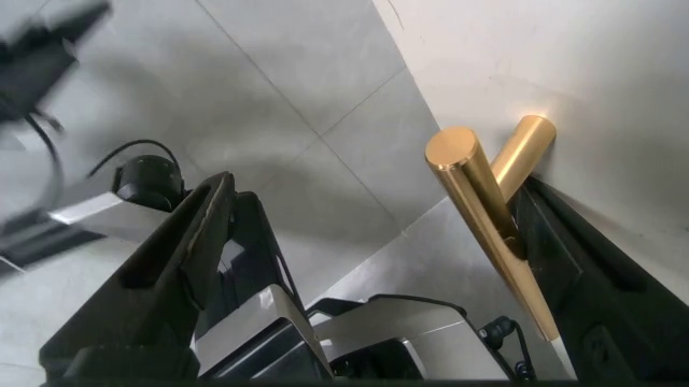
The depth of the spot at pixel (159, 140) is 73.6 cm.
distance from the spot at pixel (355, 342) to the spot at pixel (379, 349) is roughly 5.3 cm
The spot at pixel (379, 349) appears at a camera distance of 72.4 cm.
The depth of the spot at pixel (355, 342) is 74.5 cm.
